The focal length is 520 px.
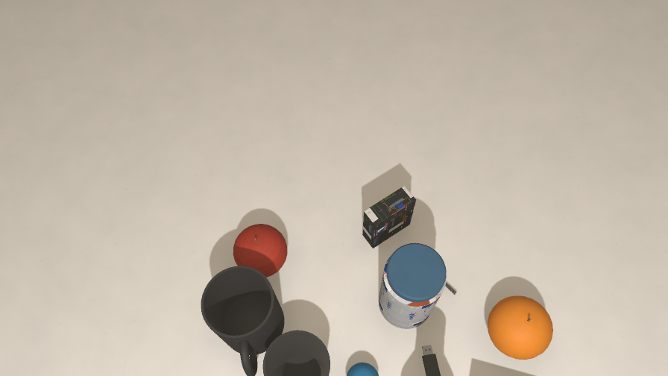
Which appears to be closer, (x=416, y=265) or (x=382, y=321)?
(x=416, y=265)

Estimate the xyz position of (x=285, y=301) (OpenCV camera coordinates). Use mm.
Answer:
(-69, 161, 736)

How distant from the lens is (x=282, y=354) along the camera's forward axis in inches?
26.45

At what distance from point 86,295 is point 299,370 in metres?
0.33

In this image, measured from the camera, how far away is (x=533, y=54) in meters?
0.93

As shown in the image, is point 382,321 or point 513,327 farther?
point 382,321

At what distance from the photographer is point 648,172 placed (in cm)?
81.5

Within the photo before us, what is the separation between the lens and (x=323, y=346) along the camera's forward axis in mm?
629

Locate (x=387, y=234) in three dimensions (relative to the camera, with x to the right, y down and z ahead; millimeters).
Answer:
(77, 68, 755)

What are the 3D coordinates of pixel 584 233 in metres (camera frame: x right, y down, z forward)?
(0.372, 0.068, 0.771)

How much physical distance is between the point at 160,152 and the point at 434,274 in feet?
1.64

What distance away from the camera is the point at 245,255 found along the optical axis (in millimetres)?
701

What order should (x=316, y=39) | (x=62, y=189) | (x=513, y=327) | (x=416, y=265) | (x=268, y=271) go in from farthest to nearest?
(x=316, y=39) > (x=62, y=189) > (x=268, y=271) > (x=513, y=327) > (x=416, y=265)

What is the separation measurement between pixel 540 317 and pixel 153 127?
0.66 metres

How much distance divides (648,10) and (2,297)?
46.92 inches

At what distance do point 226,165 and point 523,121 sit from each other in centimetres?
49.6

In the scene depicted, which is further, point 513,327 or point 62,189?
point 62,189

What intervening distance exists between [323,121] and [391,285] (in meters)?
0.36

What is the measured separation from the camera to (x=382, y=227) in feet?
2.35

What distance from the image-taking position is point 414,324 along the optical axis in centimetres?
69.1

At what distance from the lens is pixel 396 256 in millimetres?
610

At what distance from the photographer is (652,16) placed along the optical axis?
96.3 centimetres

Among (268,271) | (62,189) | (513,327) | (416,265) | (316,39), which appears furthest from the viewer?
(316,39)
